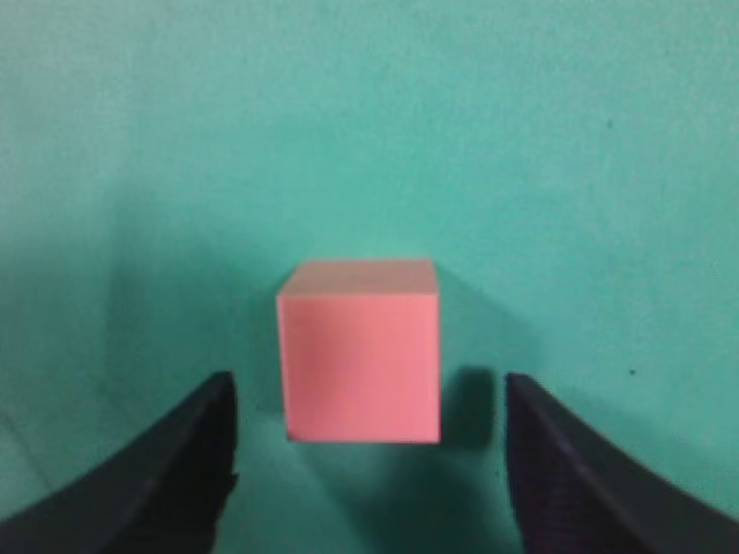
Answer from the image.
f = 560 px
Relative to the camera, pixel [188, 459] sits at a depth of 8.9 centimeters.
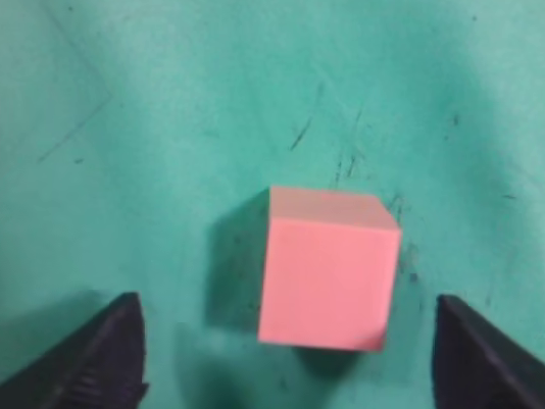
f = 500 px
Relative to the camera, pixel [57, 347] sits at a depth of 9.1 centimeters.
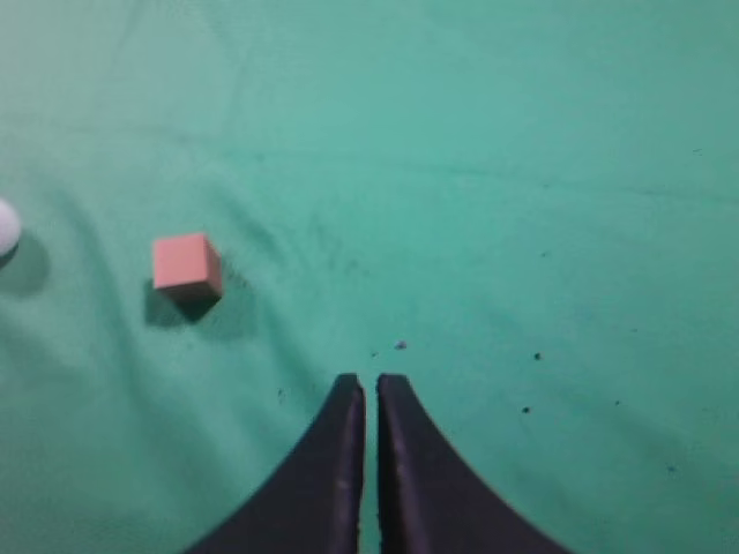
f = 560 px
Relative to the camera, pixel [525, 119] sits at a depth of 34.5 centimeters.
